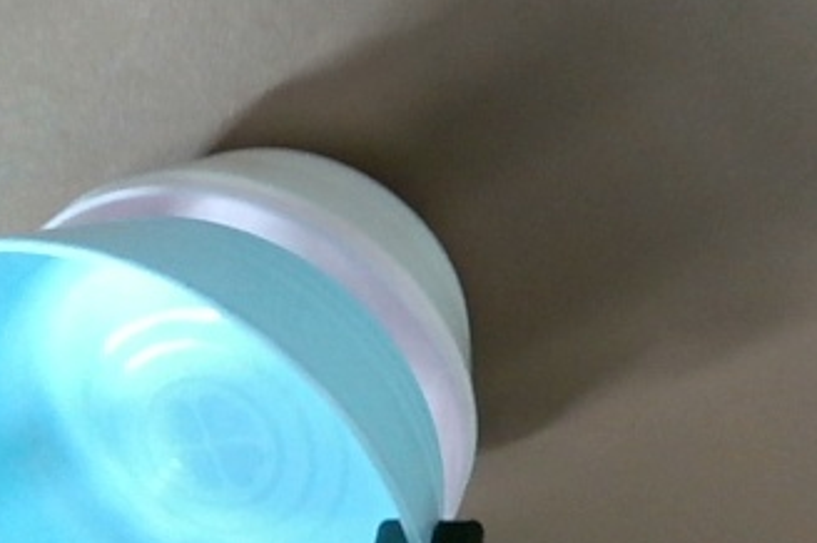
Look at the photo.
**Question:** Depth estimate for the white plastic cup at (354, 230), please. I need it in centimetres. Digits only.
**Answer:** 22

